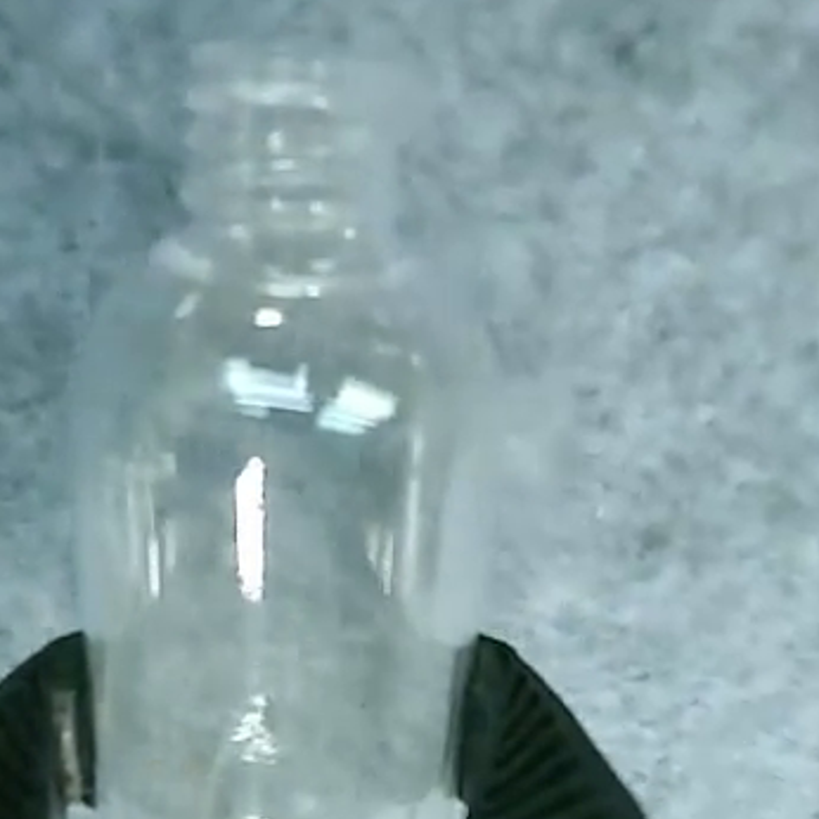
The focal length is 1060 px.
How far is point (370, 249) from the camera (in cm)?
10.8
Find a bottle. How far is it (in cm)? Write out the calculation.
Position in the image: (282, 441)
Opposite edges: (79, 544), (481, 544)
Size in the image = 481 − 79 = 402 px
True size ≈ 4.8 cm
Depth = focal length × true size ÷ size in the image = 1060 × 4.8 ÷ 402 = 12.7 cm
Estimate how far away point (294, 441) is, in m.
0.116
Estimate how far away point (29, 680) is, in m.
0.113
